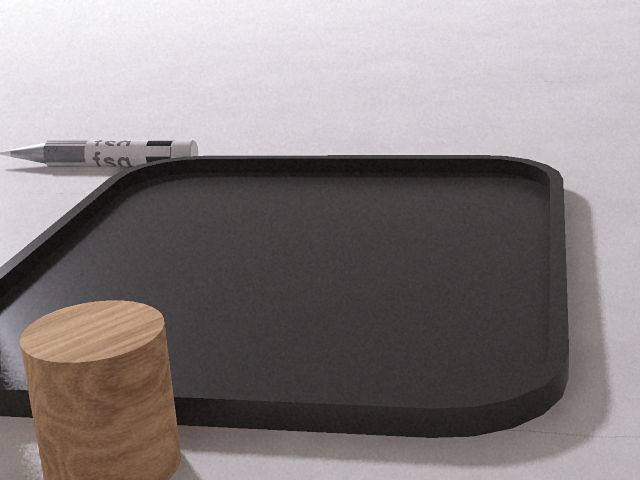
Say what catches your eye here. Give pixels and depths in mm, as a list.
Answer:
- cylinder (102, 392): 350 mm

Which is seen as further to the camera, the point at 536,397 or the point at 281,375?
the point at 281,375

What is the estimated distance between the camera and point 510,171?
0.66m

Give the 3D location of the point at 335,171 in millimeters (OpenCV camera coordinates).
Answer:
(10, -44, 689)

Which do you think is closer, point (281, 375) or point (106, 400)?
point (106, 400)

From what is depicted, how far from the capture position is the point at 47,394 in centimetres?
35.3

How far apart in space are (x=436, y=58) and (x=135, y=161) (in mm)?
388

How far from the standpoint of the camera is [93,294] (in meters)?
0.53

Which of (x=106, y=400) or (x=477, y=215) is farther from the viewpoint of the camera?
(x=477, y=215)

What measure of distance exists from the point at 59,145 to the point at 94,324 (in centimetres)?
39.5

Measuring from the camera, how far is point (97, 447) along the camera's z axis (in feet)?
1.17

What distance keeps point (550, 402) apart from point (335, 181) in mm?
295

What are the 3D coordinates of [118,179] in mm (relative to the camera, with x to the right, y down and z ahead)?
(-125, -38, 673)

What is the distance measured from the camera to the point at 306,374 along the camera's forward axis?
0.44 metres

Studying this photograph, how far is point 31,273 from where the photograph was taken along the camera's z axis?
0.56m

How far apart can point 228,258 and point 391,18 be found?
2.439ft

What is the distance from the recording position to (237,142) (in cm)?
78.2

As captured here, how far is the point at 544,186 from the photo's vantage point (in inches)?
25.12
